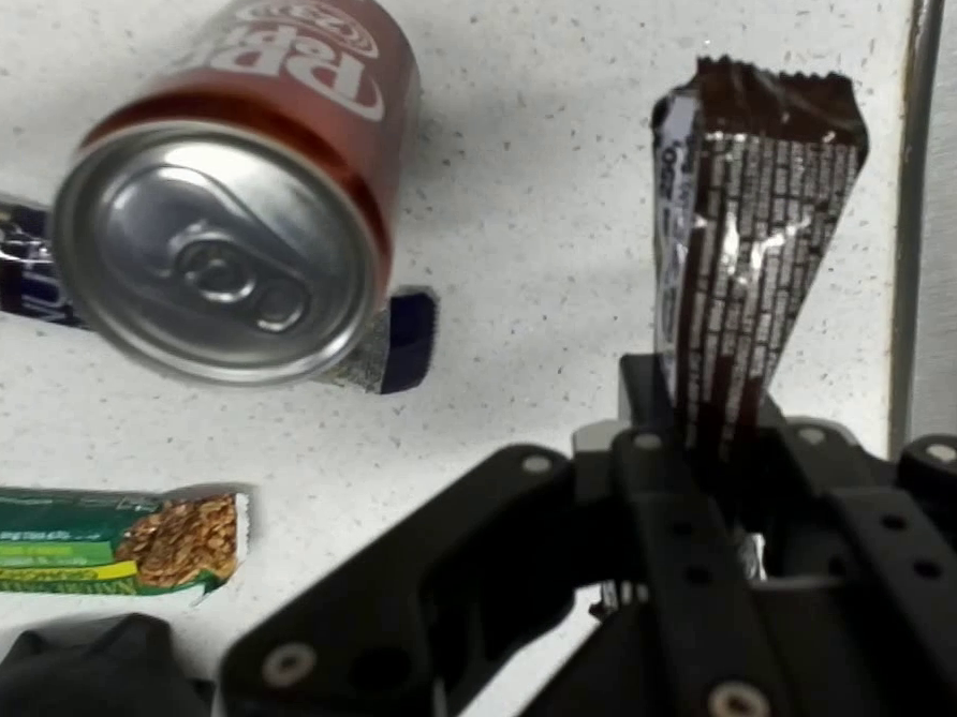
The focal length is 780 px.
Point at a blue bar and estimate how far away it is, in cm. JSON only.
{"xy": [0, 257], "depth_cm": 22.5}
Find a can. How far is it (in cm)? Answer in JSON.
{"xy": [224, 257], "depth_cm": 13.2}
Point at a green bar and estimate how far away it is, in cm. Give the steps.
Pixel: (44, 540)
Edges: (52, 490), (52, 594)
Apparent size = 594 - 490 = 104 px
Physical size ≈ 4.1 cm
Depth = focal length · physical size / apparent size = 780 · 4.1 / 104 = 30.7 cm
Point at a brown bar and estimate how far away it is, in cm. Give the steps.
Pixel: (763, 213)
Edges: (760, 68), (760, 403)
Apparent size = 403 - 68 = 335 px
Physical size ≈ 5.5 cm
Depth = focal length · physical size / apparent size = 780 · 5.5 / 335 = 12.8 cm
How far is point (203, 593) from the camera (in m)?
0.318
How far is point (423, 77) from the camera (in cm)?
22.2
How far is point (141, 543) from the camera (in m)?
0.295
